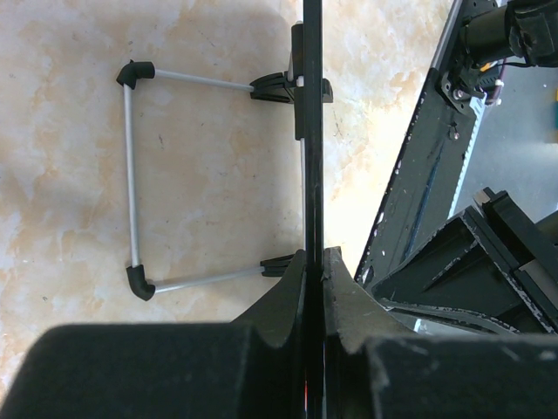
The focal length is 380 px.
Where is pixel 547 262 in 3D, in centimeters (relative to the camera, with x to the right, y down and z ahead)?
(12.6, 2.5, 16.4)

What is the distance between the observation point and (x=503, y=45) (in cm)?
43.0

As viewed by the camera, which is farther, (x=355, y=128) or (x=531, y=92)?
(x=531, y=92)

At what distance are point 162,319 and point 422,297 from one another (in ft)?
0.596

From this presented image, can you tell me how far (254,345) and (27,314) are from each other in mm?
252

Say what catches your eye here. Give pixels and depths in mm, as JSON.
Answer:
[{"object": "thin dark strip", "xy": [311, 131], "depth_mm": 113}]

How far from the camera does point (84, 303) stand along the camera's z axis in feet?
0.826

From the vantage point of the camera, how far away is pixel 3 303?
0.753 feet

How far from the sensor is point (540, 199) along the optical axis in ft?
2.131

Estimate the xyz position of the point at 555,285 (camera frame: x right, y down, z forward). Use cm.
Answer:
(12.8, 3.5, 16.0)

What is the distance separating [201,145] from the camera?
29.1 centimetres

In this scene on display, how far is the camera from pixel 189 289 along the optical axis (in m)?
0.290

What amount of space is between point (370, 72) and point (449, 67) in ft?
0.483

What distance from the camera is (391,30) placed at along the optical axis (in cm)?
40.6

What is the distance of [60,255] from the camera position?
0.799 feet

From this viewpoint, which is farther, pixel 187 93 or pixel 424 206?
pixel 424 206

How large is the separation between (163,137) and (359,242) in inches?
8.58

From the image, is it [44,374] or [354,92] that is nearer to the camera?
[44,374]
